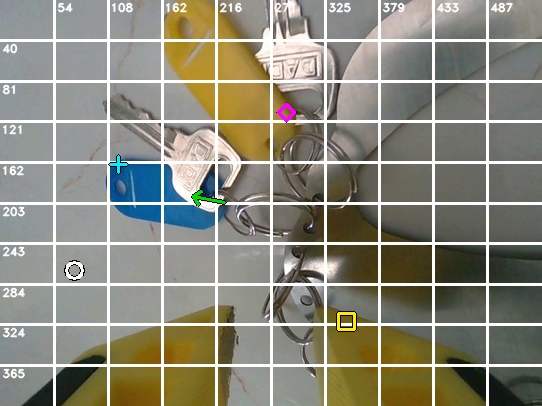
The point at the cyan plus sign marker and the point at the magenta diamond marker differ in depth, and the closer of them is the point at the magenta diamond marker.
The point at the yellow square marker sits 3.2 inches from the camera.
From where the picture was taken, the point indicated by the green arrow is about 4.2 inches away.
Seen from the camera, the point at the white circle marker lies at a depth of 6.1 inches.
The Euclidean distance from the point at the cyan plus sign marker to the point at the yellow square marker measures 3.6 inches.
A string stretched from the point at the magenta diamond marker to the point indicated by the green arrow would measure 1.6 inches.
